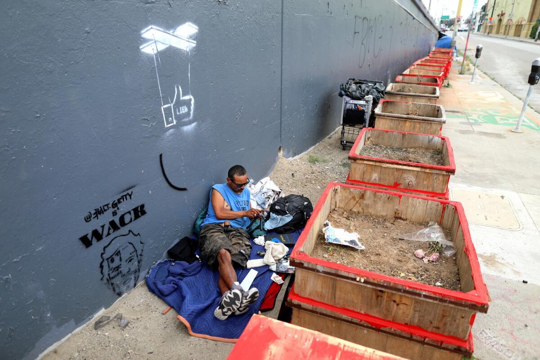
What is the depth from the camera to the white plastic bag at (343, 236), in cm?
290.0
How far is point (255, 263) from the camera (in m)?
3.879
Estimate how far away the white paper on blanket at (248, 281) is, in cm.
364.3
